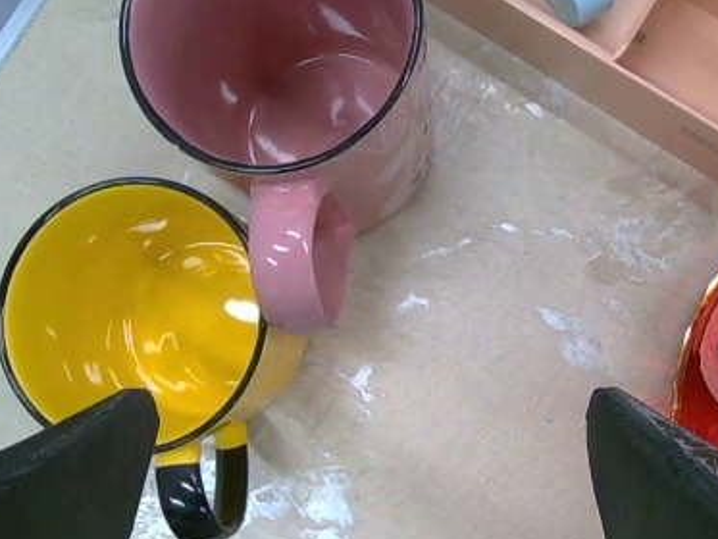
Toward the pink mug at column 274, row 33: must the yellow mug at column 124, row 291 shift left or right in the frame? right
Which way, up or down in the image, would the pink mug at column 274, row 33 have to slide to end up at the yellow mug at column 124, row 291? down
